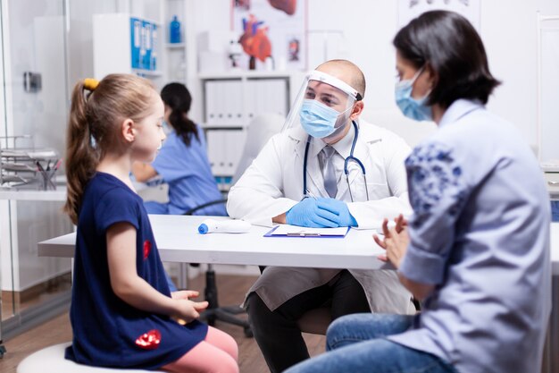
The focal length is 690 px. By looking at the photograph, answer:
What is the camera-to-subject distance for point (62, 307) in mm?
3717

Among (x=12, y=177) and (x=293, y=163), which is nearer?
(x=293, y=163)

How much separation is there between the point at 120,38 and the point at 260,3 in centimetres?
113

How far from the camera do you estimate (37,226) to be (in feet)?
11.9

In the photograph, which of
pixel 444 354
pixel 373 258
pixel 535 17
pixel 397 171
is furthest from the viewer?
pixel 535 17

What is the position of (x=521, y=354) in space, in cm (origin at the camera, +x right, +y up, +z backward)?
(42, -29, -118)

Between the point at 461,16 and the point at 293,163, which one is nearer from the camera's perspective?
the point at 461,16

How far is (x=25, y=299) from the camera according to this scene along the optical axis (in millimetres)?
3480

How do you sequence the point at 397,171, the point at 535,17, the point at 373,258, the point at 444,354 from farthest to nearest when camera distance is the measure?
the point at 535,17, the point at 397,171, the point at 373,258, the point at 444,354

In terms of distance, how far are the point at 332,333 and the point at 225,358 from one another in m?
0.24

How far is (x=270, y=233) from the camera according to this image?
5.93 ft

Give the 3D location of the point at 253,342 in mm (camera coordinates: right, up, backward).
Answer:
(-122, -721, -3191)

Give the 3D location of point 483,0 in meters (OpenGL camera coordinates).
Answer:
(1.27, 1.16, -4.28)

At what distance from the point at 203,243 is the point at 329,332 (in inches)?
16.2

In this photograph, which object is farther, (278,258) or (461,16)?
(278,258)

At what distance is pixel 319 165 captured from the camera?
2.21m

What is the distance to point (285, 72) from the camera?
436cm

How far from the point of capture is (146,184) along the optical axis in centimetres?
345

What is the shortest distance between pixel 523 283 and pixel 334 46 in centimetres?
352

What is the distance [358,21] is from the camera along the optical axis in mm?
4492

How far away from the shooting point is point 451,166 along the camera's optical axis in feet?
3.80

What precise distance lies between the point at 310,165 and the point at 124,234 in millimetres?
912

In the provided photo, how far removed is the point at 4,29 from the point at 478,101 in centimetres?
271
